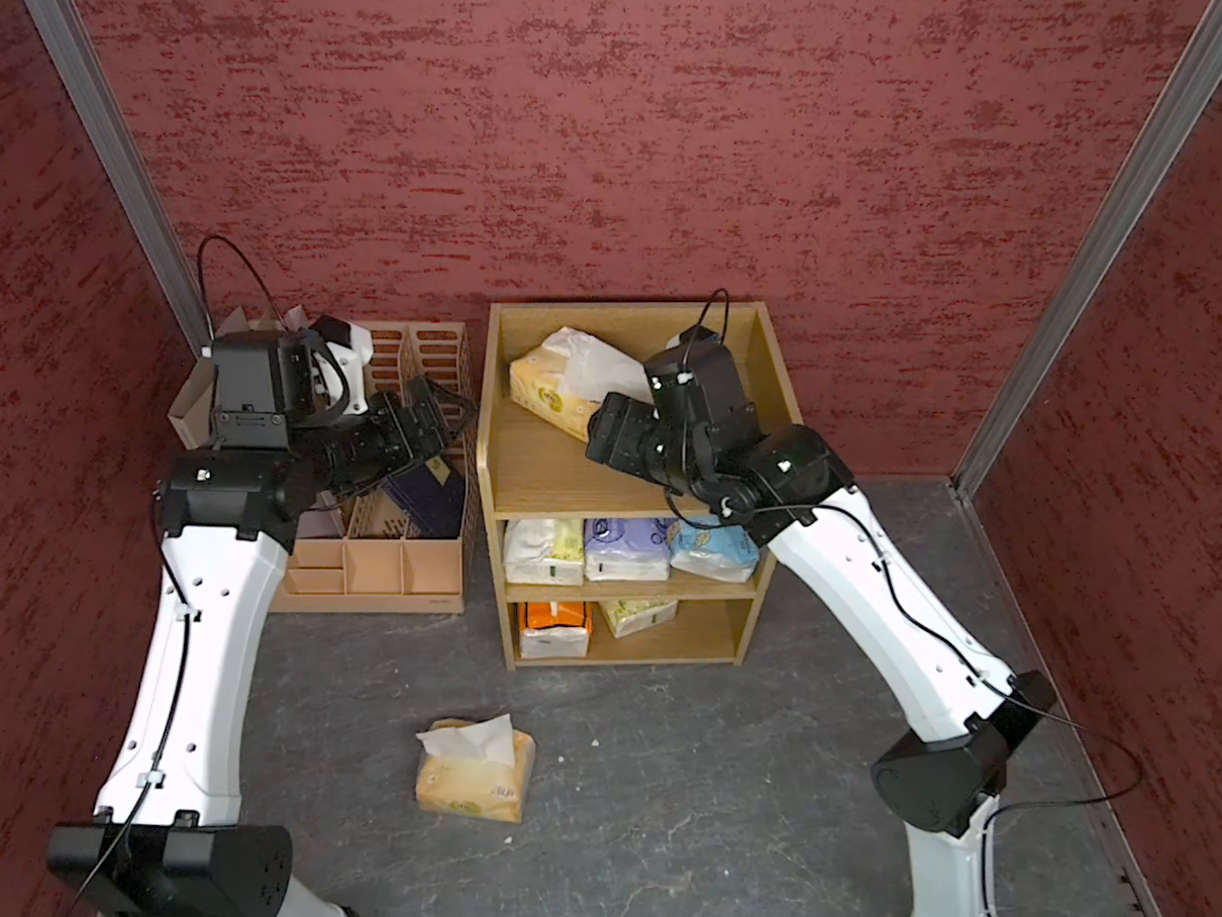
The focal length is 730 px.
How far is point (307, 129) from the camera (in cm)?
84.3
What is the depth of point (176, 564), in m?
0.458
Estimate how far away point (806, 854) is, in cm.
85.5
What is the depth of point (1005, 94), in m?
0.816
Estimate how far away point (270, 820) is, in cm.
86.9
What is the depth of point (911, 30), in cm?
76.6
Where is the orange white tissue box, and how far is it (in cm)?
(551, 630), 94.3 cm
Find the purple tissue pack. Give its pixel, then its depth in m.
(618, 549), 0.854 m
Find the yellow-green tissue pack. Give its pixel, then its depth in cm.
(537, 549), 83.9 cm
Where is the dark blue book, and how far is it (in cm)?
(432, 508), 108.5 cm
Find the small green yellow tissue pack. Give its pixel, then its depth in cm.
(647, 613), 98.9 cm
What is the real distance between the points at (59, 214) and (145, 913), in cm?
72.7
